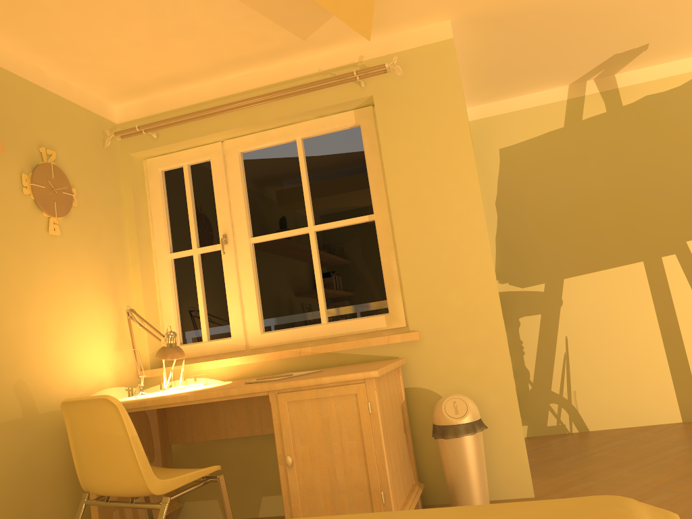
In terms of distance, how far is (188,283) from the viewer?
353cm

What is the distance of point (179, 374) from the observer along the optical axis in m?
3.15

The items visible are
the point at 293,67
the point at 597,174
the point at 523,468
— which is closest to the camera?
the point at 523,468

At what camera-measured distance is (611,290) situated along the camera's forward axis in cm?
409

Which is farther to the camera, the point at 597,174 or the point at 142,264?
the point at 597,174

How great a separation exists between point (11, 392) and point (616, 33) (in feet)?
12.1

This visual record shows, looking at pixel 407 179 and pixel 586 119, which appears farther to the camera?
pixel 586 119

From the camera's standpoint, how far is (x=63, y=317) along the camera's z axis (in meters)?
2.85

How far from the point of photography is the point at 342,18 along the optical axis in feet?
8.10

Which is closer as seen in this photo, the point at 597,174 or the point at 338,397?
the point at 338,397

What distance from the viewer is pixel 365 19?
251 centimetres

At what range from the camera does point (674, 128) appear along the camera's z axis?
408 cm

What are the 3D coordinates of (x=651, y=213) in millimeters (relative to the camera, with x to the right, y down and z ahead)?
(2078, -310, 4072)

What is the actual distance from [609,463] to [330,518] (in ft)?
7.48

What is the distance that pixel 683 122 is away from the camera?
13.4 feet

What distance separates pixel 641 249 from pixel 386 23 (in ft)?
7.74

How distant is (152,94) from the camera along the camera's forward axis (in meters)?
3.47

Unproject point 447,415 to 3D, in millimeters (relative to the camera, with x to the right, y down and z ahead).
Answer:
(451, 691, 2660)

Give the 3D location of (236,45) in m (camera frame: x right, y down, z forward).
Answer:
(-0.56, -1.09, 3.05)

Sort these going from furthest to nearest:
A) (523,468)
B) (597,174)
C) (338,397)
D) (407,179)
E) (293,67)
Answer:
(597,174)
(293,67)
(407,179)
(523,468)
(338,397)

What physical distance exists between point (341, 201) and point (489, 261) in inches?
35.0

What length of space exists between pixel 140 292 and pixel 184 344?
0.39m

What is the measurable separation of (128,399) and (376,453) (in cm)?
123
